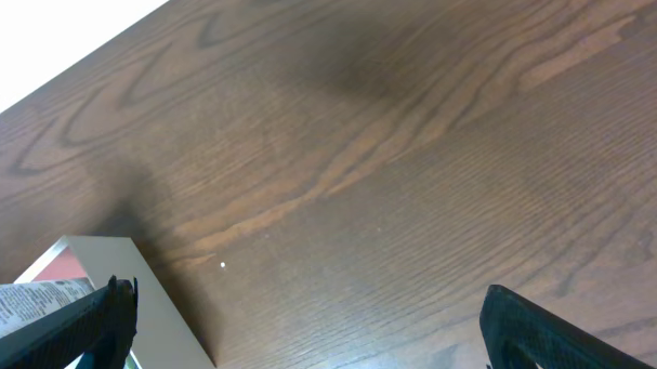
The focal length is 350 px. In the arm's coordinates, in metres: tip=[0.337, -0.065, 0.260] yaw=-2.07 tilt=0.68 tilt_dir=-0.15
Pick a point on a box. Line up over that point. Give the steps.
Box: at (95, 258)
Going straight down, the gripper lands at: (380, 271)
Error right in the image: about -0.279 m
Error up in the image: about 0.008 m
Image right, in the arm's axes = (cos(yaw), sin(yaw)) = (cos(-2.07), sin(-2.07)) = (-0.479, -0.878)
Image up, in the arm's axes = (-sin(yaw), cos(yaw)) = (0.878, -0.479)
Move = error right * image right + error up * image up = -0.279 * (-0.479, -0.878) + 0.008 * (0.878, -0.479) = (0.141, 0.241) m
Goal = tip + move = (0.337, -0.065) + (0.141, 0.241) = (0.478, 0.176) m
Distance to move = sqrt(0.141^2 + 0.241^2) = 0.279 m
Already lined up (within 0.02 m)? 0.279 >= 0.02, so no
